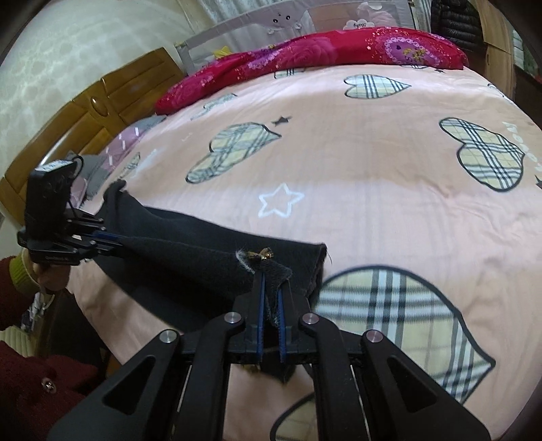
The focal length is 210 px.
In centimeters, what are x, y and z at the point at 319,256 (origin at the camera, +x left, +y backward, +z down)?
(-4.2, -17.0, 2.8)

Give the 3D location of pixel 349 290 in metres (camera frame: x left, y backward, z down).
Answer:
(-0.067, -0.159, 0.056)

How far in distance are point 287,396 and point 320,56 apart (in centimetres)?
90.8

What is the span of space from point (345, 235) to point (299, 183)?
0.10 metres

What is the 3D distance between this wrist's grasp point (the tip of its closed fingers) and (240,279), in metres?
0.04

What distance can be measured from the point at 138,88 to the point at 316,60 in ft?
4.39

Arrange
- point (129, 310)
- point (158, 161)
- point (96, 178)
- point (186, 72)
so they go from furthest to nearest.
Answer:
point (186, 72) → point (96, 178) → point (158, 161) → point (129, 310)

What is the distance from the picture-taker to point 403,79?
39.1cm

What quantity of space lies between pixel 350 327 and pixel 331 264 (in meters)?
0.06

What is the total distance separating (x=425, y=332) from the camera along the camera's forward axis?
4.29 inches

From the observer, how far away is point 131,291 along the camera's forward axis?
25.4 centimetres

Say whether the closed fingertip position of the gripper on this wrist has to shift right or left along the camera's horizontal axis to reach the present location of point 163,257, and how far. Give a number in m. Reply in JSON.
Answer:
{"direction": "left", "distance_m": 0.103}

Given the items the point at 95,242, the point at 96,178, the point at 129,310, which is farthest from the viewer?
the point at 96,178

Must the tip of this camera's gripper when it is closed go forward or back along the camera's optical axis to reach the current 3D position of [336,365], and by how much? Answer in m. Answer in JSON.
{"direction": "back", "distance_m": 0.078}

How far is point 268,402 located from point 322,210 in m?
0.20

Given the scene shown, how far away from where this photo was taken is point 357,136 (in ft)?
0.96

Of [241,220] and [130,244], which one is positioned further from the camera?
[241,220]

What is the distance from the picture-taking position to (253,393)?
13.4cm

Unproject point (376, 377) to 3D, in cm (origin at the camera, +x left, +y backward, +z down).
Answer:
(-3.4, -4.6, 4.9)

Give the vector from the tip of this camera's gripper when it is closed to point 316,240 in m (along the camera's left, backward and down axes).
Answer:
(-0.047, -0.077, -0.019)

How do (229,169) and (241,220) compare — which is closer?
(241,220)

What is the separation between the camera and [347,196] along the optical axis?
226mm

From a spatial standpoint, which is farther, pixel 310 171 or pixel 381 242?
pixel 310 171

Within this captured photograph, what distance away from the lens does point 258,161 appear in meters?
0.34

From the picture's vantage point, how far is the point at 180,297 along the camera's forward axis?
0.21m

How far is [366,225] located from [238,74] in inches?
36.10

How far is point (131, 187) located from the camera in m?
0.52
